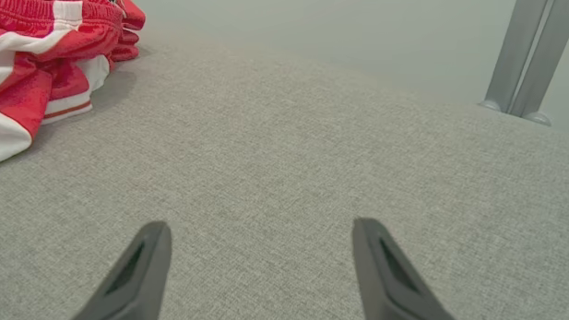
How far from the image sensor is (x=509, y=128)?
363 millimetres

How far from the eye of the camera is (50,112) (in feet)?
1.090

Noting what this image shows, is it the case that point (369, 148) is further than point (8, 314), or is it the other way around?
point (369, 148)

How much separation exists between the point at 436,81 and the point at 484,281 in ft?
1.881

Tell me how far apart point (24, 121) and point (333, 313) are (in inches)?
9.52

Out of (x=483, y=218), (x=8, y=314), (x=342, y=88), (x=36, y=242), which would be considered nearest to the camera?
(x=8, y=314)

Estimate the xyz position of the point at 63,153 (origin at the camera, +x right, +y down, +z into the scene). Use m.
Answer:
(-0.153, -0.005, 0.303)

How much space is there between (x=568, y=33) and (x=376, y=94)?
383 mm

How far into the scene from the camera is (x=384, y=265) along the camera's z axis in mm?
90

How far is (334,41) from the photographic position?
81.2 cm

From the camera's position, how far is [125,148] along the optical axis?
0.307m

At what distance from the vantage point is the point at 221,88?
1.283ft

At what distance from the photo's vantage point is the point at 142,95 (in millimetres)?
378

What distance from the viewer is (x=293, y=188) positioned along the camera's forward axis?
27.5cm

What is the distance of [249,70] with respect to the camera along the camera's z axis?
43.2 centimetres

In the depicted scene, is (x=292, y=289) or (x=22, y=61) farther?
(x=22, y=61)

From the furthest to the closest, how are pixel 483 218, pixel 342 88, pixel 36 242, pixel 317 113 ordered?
pixel 342 88
pixel 317 113
pixel 483 218
pixel 36 242

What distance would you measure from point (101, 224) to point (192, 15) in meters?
0.790

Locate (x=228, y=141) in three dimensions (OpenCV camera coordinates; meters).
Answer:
(-0.040, -0.013, 0.317)

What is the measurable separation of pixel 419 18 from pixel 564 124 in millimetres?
254

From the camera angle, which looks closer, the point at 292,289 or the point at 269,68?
the point at 292,289

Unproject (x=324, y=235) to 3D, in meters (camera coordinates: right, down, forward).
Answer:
(0.021, 0.040, 0.242)

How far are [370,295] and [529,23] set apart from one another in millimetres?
667
